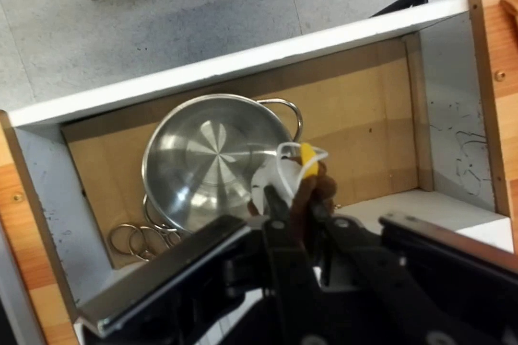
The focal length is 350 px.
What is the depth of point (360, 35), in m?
0.237
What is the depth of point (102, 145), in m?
0.314
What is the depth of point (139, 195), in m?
0.324
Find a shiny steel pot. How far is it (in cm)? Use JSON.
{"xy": [216, 138], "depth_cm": 29.1}
